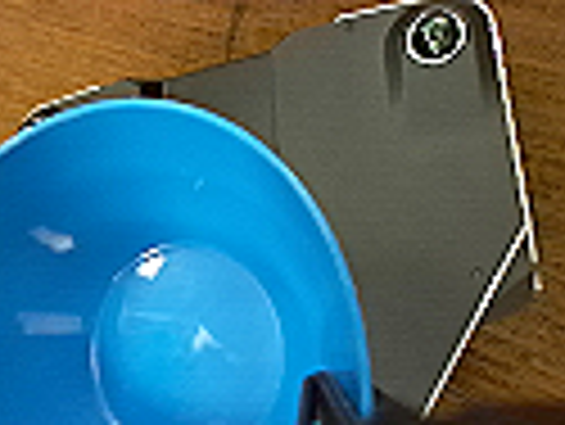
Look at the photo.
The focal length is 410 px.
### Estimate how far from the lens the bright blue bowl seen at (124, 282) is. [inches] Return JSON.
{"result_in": 7.3}

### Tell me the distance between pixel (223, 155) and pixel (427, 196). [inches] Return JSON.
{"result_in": 11.6}

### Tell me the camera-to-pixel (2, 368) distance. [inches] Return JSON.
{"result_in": 6.3}

